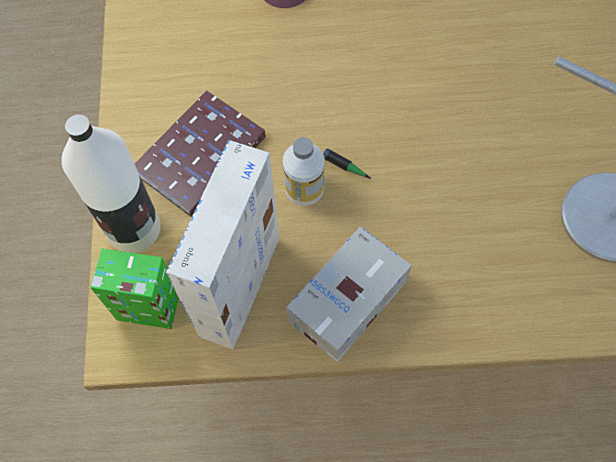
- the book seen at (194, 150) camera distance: 4ft
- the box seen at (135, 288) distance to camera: 3ft
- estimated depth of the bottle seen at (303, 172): 4ft
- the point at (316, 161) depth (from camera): 4ft
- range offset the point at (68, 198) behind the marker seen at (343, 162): 3ft
